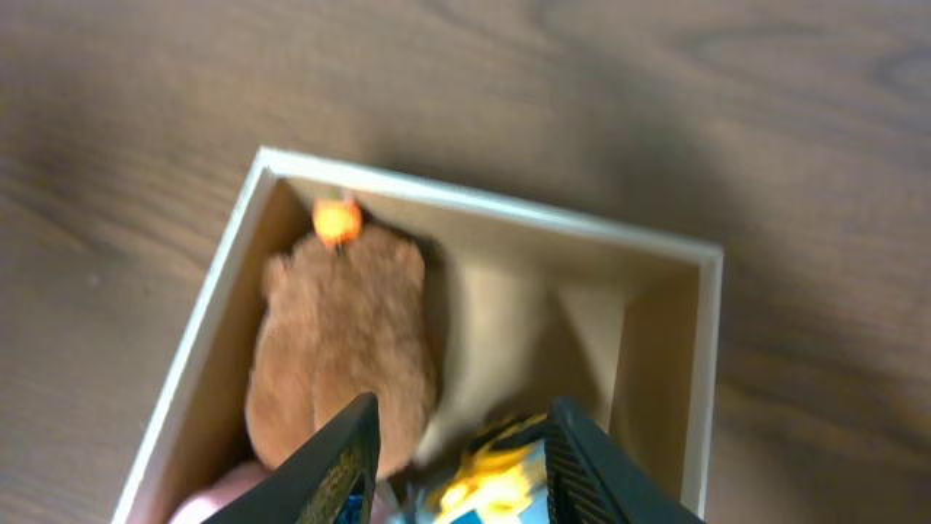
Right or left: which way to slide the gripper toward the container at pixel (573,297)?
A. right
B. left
A
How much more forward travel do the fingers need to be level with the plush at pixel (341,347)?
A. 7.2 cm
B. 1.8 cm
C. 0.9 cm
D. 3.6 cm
A
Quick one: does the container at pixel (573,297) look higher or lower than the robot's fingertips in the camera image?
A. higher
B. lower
A
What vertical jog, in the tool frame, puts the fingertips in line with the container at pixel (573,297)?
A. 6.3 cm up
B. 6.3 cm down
B
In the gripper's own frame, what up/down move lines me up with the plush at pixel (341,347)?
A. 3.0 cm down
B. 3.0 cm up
A
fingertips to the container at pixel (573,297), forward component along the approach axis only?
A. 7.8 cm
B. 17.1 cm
B
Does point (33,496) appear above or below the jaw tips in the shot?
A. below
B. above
A
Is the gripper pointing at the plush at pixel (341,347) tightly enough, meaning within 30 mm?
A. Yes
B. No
B
